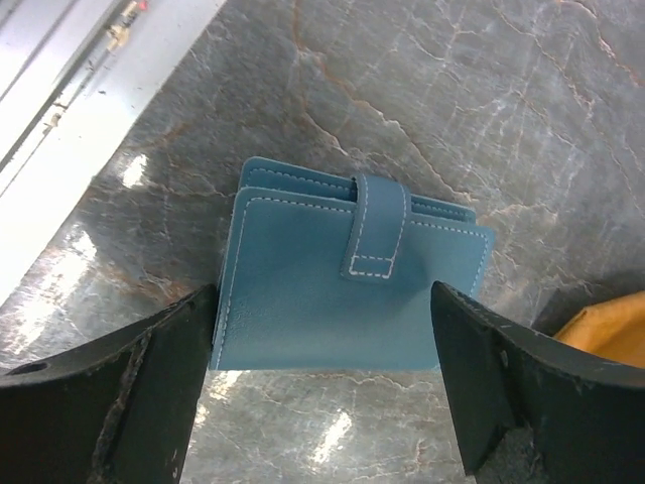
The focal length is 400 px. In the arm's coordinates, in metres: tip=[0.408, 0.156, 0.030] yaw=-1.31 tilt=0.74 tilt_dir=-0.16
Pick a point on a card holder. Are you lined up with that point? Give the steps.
Card holder: at (335, 261)
Spot straight below the gripper: (323, 295)
Error right in the image ≈ 0.002 m
Error up in the image ≈ 0.014 m
Image right, in the arm's axes = (cos(yaw), sin(yaw)) = (cos(-1.31), sin(-1.31)) = (0.258, -0.966)
Image up, in the arm's axes = (-sin(yaw), cos(yaw)) = (0.966, 0.258)
Move = error right · image right + error up · image up = 0.002 · (0.258, -0.966) + 0.014 · (0.966, 0.258) = (0.014, 0.002) m
New position = tip + move = (0.408, 0.156) + (0.014, 0.002) = (0.422, 0.158) m
Distance to move = √(0.014² + 0.002²) = 0.014 m
Lined up (within 0.02 m)? 0.014 < 0.02, so yes
